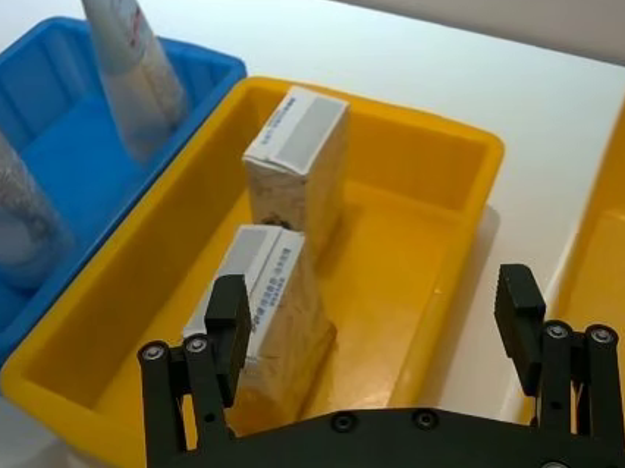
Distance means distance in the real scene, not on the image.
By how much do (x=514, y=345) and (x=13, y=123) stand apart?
0.407m

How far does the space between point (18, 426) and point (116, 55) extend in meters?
0.211

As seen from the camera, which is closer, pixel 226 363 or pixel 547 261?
pixel 226 363

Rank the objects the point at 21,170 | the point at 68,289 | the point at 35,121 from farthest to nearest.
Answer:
the point at 35,121 > the point at 21,170 > the point at 68,289

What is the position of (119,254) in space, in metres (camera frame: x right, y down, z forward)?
(-0.099, 0.011, 0.303)

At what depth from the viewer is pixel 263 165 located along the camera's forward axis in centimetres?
28.3

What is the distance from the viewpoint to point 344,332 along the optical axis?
34.4 cm

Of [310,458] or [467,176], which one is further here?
[467,176]

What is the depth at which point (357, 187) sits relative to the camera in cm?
40.8

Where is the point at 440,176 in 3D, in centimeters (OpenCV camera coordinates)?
(8.3, -3.7, 36.8)

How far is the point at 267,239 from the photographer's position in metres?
0.249

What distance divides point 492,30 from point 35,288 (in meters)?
0.430

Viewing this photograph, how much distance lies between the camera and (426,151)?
0.359 metres

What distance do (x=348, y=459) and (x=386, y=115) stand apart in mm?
274

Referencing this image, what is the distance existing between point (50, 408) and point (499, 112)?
0.376 m

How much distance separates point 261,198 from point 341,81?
0.230 m

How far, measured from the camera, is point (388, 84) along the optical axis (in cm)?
49.1

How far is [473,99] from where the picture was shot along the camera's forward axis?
47.1 centimetres

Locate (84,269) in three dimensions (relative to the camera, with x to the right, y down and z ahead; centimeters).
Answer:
(-11.5, 1.8, 29.8)

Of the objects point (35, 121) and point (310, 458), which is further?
point (35, 121)

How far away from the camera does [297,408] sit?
0.305m

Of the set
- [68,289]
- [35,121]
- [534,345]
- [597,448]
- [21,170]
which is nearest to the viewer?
[597,448]

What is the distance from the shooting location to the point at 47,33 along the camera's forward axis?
437 millimetres
